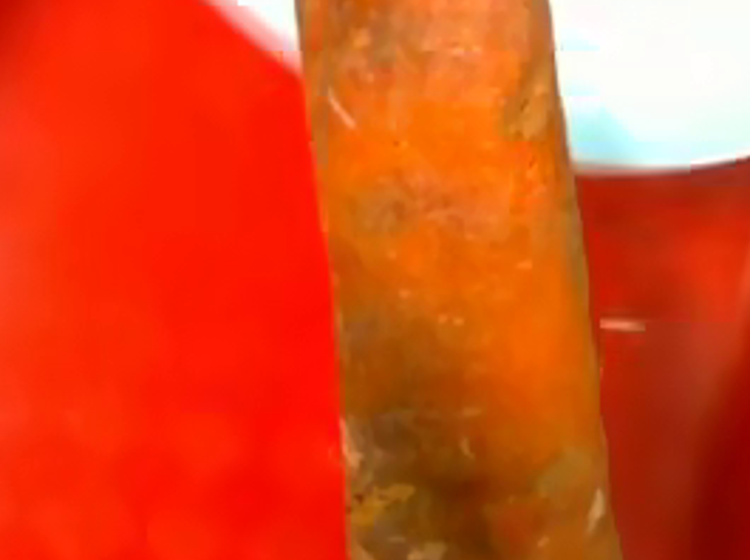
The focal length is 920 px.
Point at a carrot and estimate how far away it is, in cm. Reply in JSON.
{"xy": [482, 530], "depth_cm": 7.4}
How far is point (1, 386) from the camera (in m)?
0.143
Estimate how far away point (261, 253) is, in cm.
15.1
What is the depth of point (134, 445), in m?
0.150
